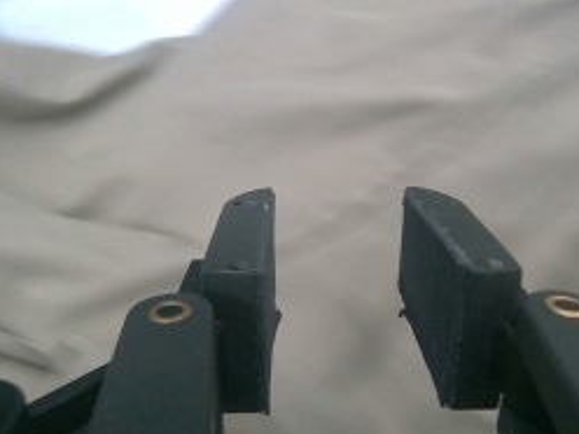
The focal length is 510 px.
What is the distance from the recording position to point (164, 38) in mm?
243

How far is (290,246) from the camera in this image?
6.87 inches

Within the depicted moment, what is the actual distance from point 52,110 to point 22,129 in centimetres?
1.5

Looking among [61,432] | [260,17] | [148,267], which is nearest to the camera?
[61,432]

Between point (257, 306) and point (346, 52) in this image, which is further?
point (346, 52)

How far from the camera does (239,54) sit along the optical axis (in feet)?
0.752

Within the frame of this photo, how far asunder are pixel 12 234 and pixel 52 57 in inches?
4.02

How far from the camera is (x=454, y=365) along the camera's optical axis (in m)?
0.077

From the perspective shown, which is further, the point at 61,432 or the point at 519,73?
the point at 519,73

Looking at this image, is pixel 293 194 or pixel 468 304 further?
pixel 293 194

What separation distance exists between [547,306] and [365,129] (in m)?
0.133

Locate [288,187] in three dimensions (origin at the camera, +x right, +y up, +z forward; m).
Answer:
(0.000, 0.011, 0.188)

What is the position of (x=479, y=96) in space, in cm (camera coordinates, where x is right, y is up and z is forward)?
(7.2, 4.5, 19.2)

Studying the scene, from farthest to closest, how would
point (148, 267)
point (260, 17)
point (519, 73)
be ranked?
point (260, 17) → point (519, 73) → point (148, 267)

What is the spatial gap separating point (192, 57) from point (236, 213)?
0.158 m

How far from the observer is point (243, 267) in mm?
77

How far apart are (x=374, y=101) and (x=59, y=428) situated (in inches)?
6.58

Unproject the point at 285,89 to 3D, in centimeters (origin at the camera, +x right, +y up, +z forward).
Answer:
(-0.1, 5.2, 21.3)

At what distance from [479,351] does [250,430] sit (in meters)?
0.090

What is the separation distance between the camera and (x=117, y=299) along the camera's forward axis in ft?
0.541

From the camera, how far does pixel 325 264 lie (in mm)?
169

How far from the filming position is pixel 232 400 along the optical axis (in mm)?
77

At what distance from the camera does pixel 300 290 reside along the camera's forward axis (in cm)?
16.5
